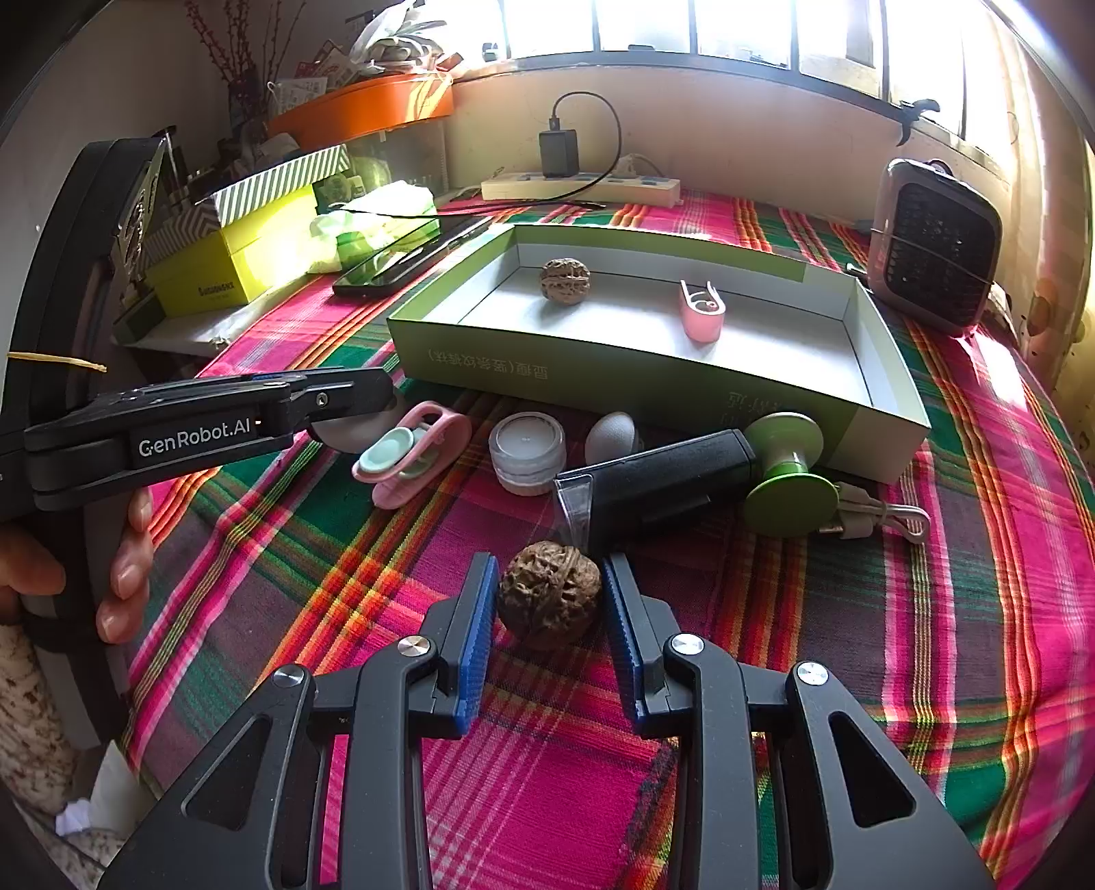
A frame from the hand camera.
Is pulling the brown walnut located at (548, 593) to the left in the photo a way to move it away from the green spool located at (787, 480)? Yes
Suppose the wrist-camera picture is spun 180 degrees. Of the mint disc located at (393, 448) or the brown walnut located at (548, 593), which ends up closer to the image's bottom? The mint disc
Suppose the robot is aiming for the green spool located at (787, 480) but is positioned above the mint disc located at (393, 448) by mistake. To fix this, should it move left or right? Right
